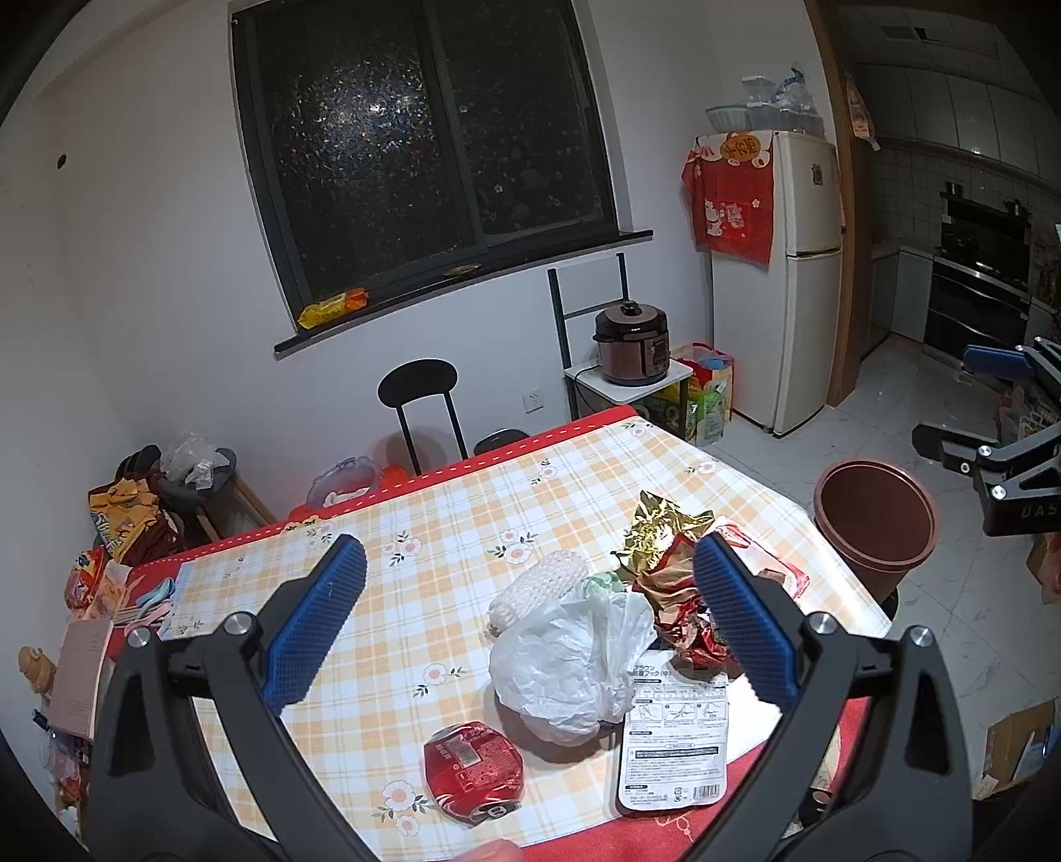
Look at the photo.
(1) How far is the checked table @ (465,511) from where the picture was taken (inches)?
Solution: The checked table @ (465,511) sits about 25.8 in away.
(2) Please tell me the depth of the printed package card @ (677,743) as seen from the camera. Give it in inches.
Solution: It's about 10.9 in away.
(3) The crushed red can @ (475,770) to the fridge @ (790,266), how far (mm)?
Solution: roughly 1738 mm
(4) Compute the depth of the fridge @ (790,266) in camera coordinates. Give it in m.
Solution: 1.276 m.
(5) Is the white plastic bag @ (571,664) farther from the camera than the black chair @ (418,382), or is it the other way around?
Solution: The black chair is farther.
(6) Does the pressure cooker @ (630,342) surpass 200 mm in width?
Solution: Yep
